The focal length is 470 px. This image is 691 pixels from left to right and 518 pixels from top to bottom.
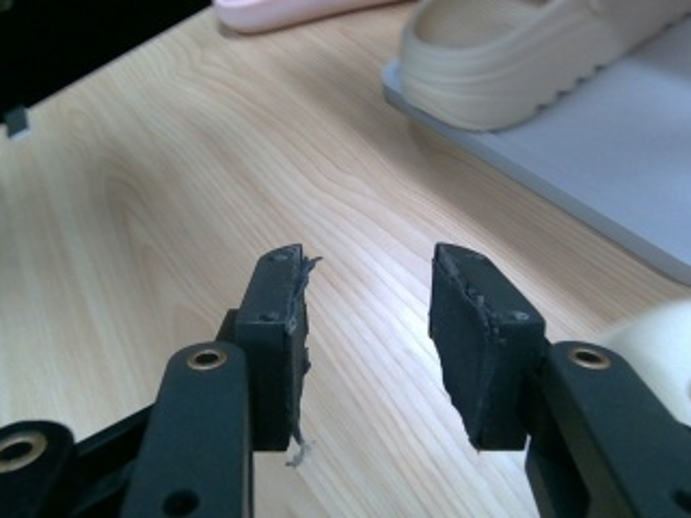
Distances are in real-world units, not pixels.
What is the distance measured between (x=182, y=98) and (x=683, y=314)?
371 mm

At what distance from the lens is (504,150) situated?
26.1cm

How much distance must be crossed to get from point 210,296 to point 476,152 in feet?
0.568

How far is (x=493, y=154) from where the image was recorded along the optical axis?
10.41 inches

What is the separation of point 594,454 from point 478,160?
23.9 centimetres

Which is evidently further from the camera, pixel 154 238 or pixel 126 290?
pixel 154 238

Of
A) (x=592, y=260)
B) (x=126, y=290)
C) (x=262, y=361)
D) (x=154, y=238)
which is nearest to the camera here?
(x=262, y=361)

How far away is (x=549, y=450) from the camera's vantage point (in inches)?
2.76

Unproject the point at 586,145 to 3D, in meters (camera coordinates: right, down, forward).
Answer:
(0.127, -0.060, 0.251)

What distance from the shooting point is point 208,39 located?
434mm

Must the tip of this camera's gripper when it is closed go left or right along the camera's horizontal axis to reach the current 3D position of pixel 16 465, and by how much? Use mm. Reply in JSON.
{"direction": "left", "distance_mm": 43}

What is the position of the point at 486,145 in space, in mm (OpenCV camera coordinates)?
(79, -64, 265)

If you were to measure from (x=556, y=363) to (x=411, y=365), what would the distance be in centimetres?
14.7

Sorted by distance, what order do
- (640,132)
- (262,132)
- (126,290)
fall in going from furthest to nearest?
(262,132)
(126,290)
(640,132)

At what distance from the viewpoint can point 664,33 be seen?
0.290 meters

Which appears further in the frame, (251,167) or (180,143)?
(180,143)

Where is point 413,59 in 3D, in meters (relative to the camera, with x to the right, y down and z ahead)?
(0.037, -0.108, 0.255)

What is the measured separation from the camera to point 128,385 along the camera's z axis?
23.8cm

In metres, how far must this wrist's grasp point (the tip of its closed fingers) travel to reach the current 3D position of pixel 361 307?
0.124

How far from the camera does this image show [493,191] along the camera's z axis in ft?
0.854

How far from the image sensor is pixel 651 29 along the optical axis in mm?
282

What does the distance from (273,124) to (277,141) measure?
0.067 ft

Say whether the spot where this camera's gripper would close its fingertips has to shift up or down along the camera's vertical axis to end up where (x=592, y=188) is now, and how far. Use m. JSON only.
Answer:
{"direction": "up", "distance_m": 0.041}

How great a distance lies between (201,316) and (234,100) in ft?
0.635

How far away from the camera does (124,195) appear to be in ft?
1.079

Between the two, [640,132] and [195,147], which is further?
[195,147]

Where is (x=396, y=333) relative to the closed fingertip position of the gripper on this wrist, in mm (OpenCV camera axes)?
(18, 29, 111)
